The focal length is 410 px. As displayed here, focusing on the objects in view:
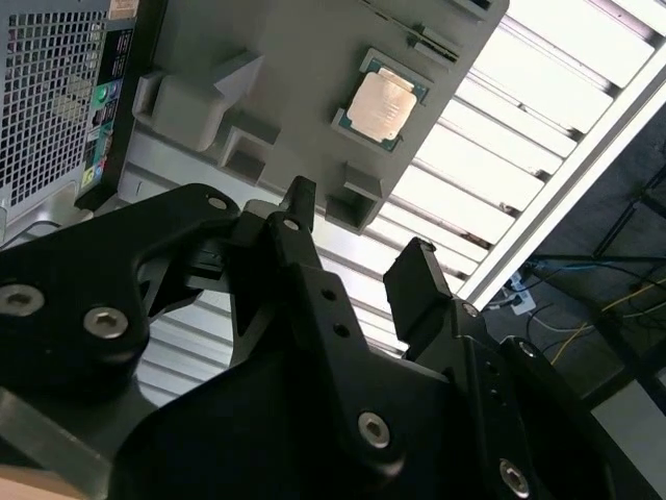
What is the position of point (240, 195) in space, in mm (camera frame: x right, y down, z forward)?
(-82, -48, 374)

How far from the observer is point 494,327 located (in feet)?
4.937

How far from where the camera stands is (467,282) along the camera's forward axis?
16.31 inches

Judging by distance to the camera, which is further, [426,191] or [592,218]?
[592,218]

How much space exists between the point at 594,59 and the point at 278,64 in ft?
0.782

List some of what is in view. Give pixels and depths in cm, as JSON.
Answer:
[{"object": "cpu", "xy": [387, 105], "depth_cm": 30.7}]

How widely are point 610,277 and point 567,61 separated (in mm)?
1314

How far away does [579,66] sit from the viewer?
309mm

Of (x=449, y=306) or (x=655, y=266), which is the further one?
(x=655, y=266)

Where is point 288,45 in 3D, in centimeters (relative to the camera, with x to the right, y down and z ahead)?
(-3.2, -14.9, 30.2)

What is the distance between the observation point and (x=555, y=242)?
1315 millimetres

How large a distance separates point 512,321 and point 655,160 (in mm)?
664

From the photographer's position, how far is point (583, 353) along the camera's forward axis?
155.2cm

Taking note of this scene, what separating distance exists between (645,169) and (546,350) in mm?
722

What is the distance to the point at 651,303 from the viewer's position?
141.7 centimetres

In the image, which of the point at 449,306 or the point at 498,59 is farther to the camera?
the point at 498,59

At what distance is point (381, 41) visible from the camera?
298 mm

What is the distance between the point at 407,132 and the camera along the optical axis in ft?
1.089
